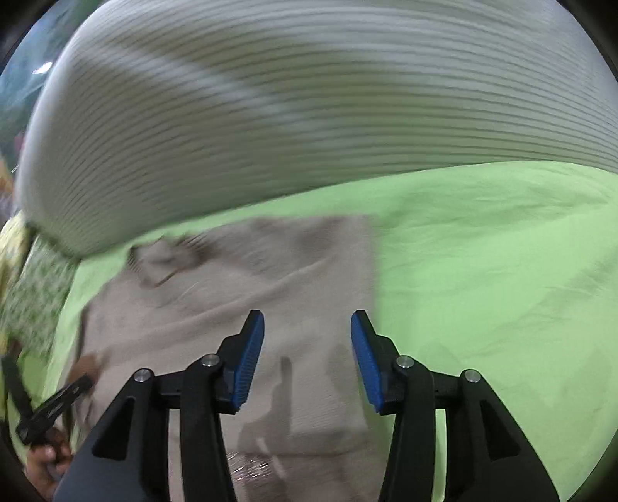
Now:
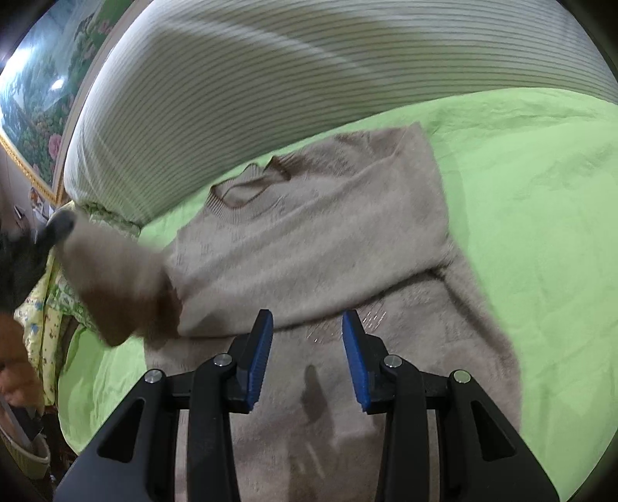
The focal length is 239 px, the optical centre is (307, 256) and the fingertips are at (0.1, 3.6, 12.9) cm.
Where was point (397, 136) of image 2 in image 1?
[336, 231]
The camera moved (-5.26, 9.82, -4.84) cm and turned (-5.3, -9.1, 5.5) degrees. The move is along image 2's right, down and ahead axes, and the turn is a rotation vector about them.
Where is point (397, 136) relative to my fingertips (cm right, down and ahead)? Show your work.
In image 1: (336, 231)
Lens distortion: too large to triangulate
Depth: about 23.5 cm
Right of the camera: about 10.3 cm
Down from the camera: about -13.9 cm
Offset = (right, down, depth) - fingertips = (10.3, -13.9, 23.5) - (0.1, 3.6, 12.9) = (10.2, -17.5, 10.6) cm
Between the fingers? no
